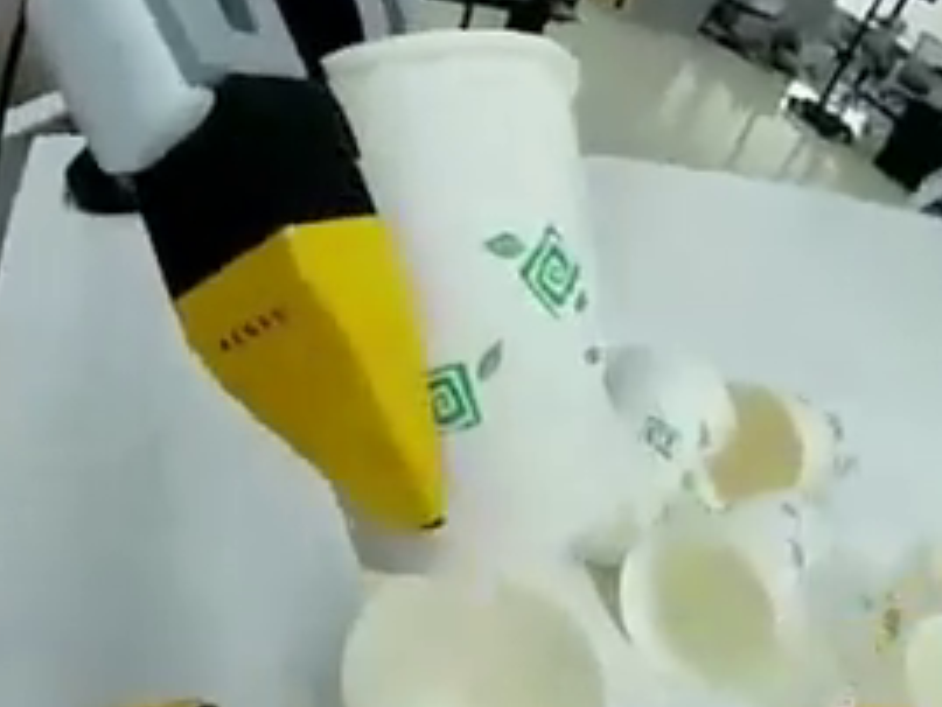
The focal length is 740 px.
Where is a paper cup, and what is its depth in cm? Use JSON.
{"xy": [460, 113], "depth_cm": 10.7}
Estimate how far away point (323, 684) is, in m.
0.240
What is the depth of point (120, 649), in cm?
22.0
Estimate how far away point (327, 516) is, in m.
0.294
